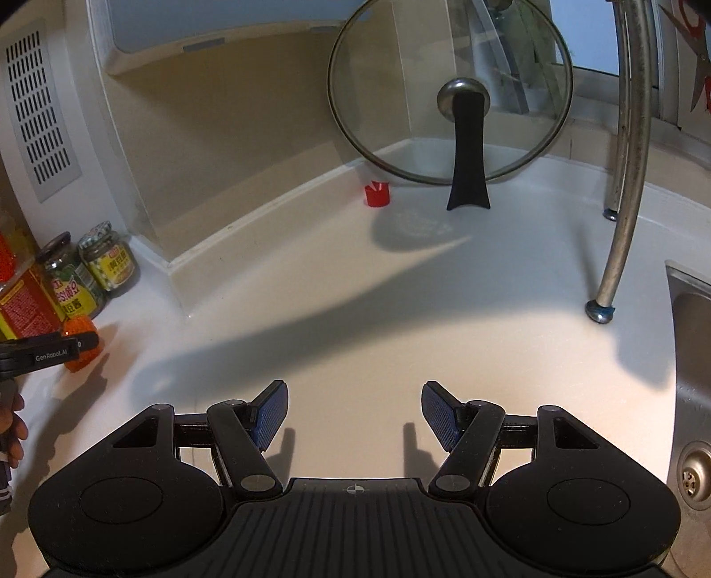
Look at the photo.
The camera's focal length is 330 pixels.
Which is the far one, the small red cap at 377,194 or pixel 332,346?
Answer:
The small red cap at 377,194
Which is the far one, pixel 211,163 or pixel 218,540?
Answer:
Pixel 211,163
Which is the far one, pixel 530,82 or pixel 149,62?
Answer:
Pixel 530,82
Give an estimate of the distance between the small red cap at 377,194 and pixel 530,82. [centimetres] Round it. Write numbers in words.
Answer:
Thirty-four centimetres
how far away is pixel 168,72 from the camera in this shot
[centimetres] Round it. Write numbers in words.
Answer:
Twenty-two centimetres
